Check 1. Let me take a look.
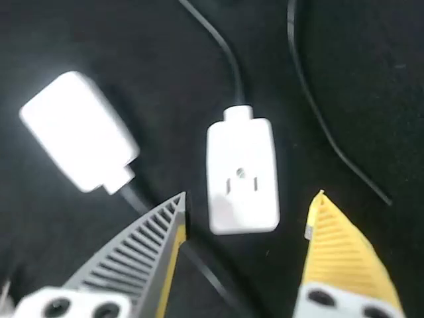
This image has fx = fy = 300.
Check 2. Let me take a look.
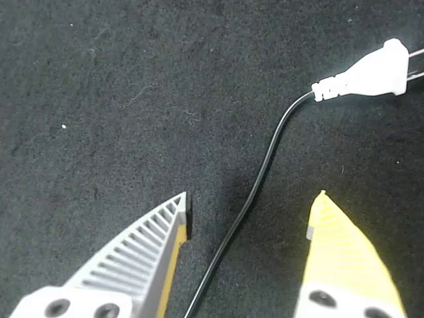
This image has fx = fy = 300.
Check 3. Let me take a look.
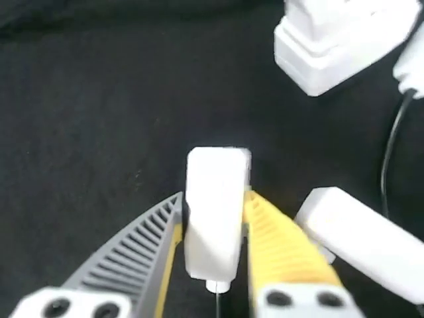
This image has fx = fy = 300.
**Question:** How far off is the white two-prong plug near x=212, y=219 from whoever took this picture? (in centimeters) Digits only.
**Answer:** 11.0

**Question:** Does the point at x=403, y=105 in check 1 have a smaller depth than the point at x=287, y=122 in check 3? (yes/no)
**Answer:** No.

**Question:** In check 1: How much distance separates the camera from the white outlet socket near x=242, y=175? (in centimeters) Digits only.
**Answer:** 13.6

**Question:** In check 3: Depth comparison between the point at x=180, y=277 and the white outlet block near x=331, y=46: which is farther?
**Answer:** point at x=180, y=277

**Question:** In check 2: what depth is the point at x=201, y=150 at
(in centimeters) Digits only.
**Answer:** 15.5

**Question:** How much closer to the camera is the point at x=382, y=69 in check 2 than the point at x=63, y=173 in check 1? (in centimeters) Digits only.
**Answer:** 2.7

